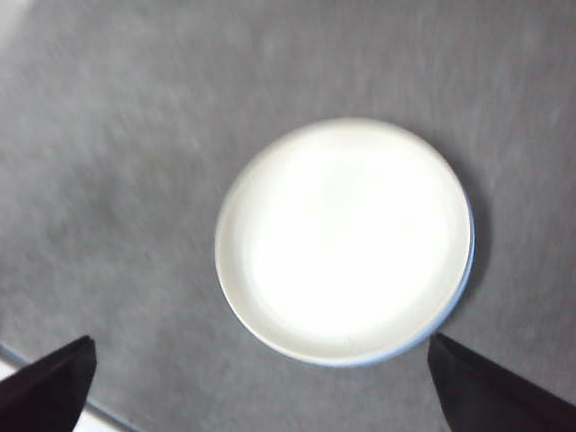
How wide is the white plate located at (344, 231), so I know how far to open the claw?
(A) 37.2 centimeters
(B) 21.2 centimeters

B

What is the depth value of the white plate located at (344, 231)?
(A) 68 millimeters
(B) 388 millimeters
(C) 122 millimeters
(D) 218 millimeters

B

